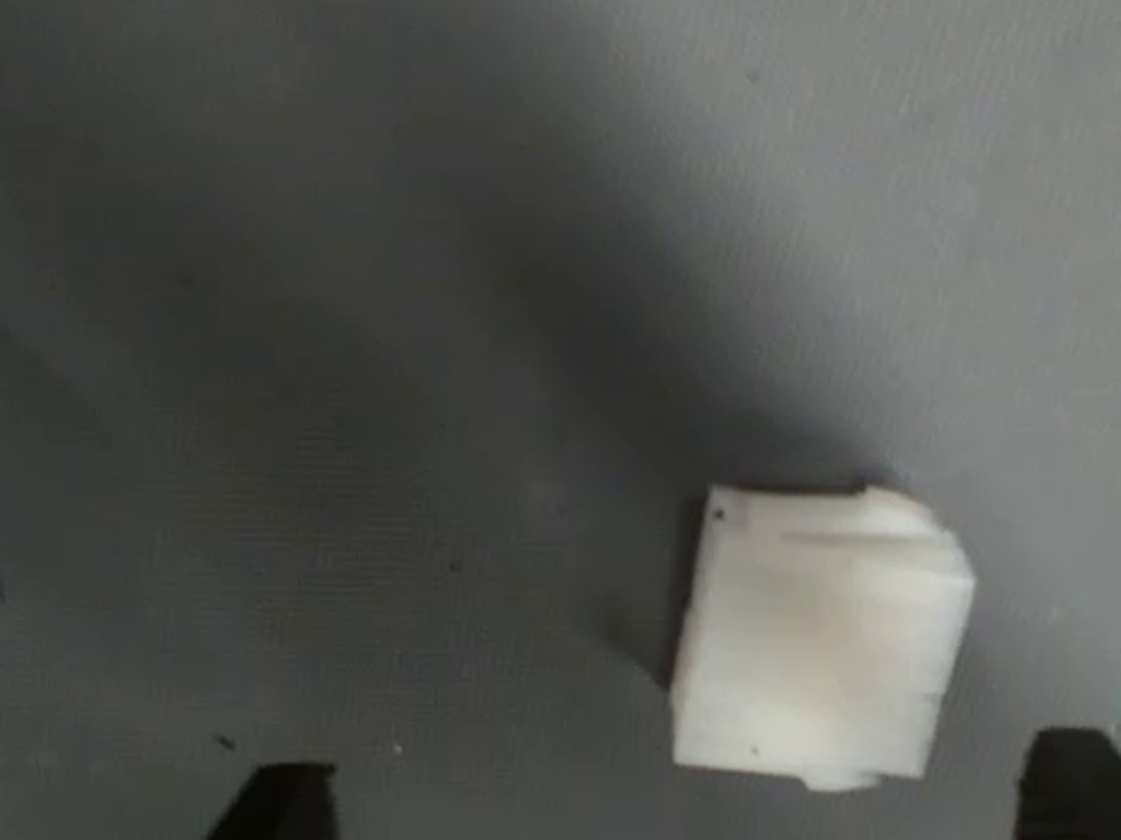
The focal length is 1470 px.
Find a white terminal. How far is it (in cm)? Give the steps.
Location: (819, 637)
Endpoints: (779, 776), (843, 495)
Size in pixels = √((843 − 779)² + (776 − 495)²) = 288 px
True size ≈ 2.8 cm
Distance from the camera = focal length × true size / size in pixels = 1470 × 2.8 / 288 = 14.3 cm
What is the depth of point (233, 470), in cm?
14.1
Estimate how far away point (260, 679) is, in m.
0.150
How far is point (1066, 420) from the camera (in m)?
0.141
